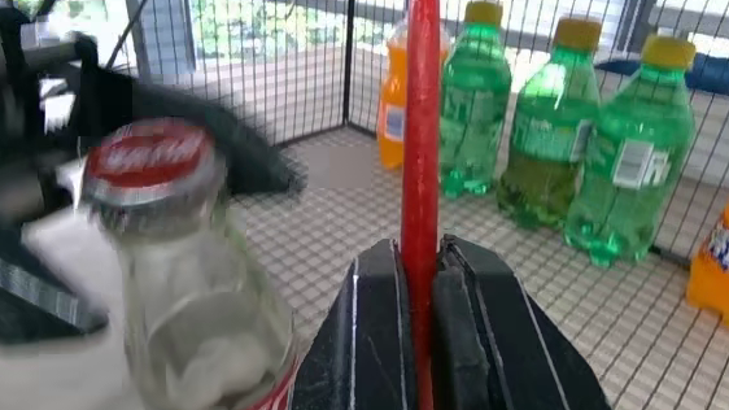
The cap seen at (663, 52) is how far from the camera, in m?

Approximately 0.313 m.

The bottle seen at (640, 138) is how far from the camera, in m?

Approximately 0.319 m.

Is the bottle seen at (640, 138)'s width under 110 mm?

Yes

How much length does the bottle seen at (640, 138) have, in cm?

I make the bottle seen at (640, 138) about 15.8 cm.

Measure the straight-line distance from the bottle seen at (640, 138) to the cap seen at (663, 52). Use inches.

Close to 2.1 in.

